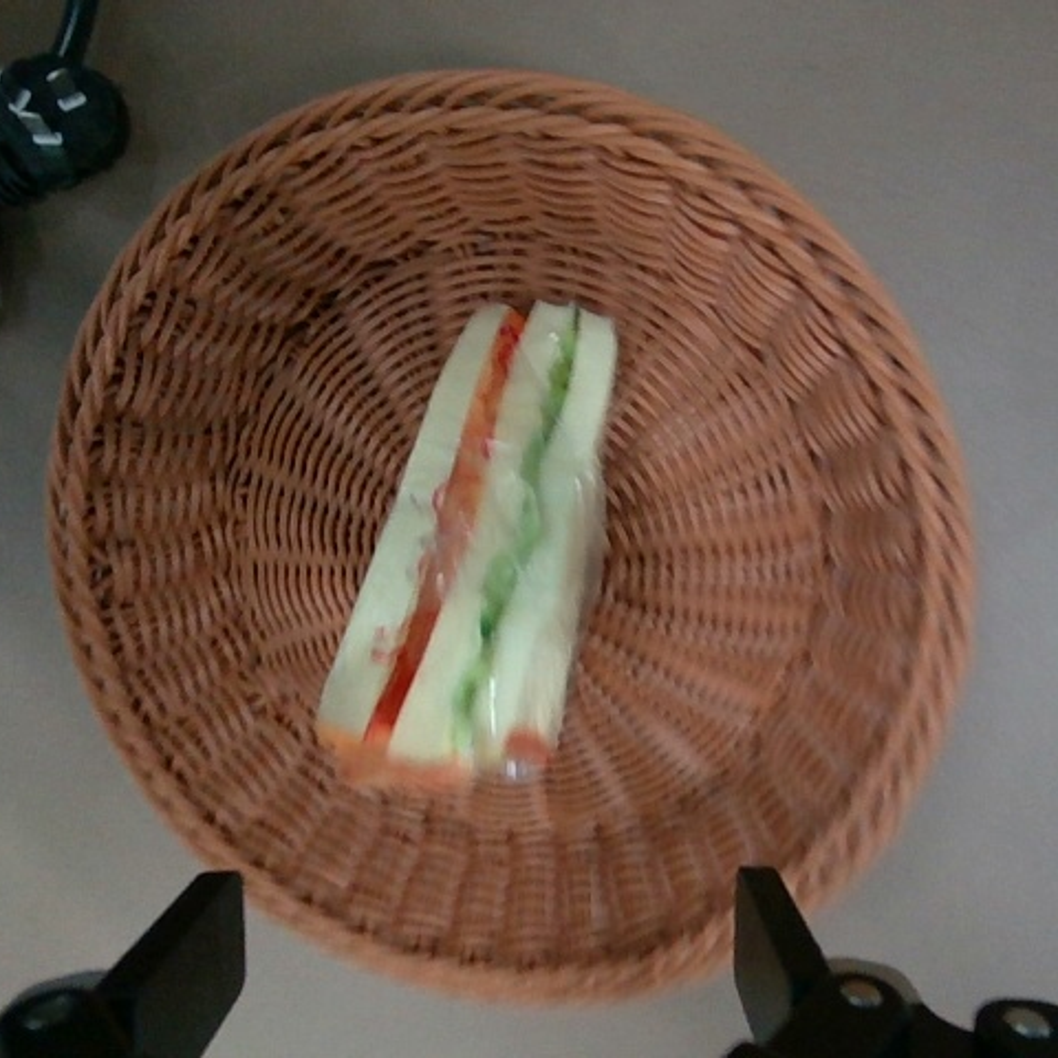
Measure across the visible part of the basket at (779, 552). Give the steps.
Actual span ~ 28.6 cm
Edges: (123, 759), (891, 310)
Span in pixels = sqrt((891 - 123)**2 + (759 - 310)**2) = 890 px
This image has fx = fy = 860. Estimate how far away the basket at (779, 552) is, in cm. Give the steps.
Distance from the camera = focal length * actual span / span in pixels = 860 * 28.6 / 890 = 27.6 cm
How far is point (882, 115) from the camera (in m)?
0.269
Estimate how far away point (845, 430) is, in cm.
25.9
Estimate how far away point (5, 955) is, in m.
0.393
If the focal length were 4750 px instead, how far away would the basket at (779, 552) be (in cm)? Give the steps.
Distance from the camera = focal length * actual span / span in pixels = 4750 * 28.6 / 890 = 152.6 cm
